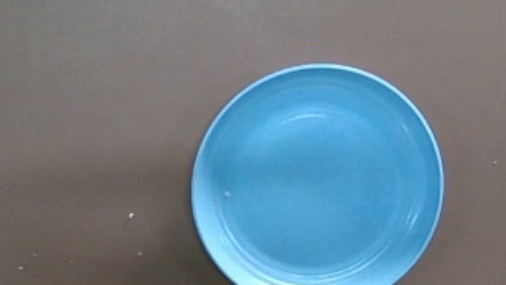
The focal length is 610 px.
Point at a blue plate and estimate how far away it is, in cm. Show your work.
Pixel: (320, 173)
Endpoints: (229, 277), (407, 99)
Apparent size = √((407 − 229)² + (277 − 99)²) = 252 px
Physical size ≈ 19.6 cm
Depth = focal length × physical size ÷ apparent size = 610 × 19.6 ÷ 252 = 47.4 cm
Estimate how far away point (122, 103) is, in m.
0.49
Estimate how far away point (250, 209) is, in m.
0.50
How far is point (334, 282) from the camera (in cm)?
50.4
